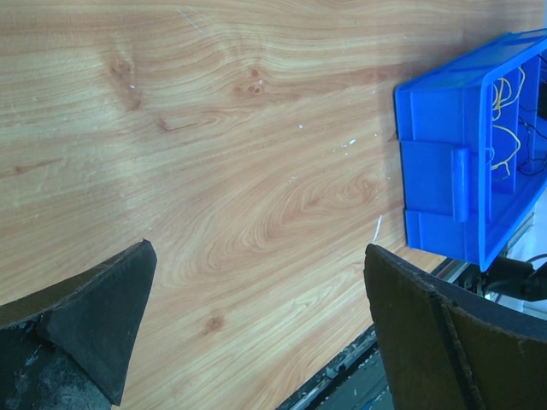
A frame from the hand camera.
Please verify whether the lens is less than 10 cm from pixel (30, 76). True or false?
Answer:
false
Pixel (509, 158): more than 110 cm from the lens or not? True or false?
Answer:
false
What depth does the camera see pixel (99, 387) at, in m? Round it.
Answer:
0.10 m
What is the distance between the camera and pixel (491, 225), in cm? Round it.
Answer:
44 cm
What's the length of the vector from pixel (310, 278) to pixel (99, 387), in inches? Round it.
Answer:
10 in
